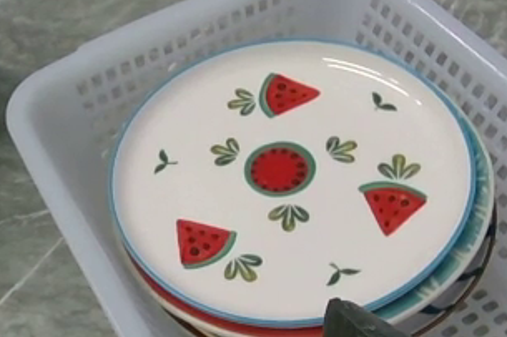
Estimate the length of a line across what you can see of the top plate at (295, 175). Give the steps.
Physical size ≈ 20.0 cm
Edge pixels: (121, 234), (461, 131)
Size in pixels = √((461 − 121)² + (234 − 131)²) = 355 px
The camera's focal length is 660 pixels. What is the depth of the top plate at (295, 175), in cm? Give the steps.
Depth = focal length × physical size ÷ size in pixels = 660 × 20.0 ÷ 355 = 37.2 cm
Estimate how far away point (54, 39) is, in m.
0.569
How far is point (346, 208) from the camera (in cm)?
36.6
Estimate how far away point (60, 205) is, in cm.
34.8
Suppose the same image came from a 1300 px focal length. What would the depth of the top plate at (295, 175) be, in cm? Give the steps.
Depth = focal length × physical size ÷ size in pixels = 1300 × 20.0 ÷ 355 = 73.2 cm
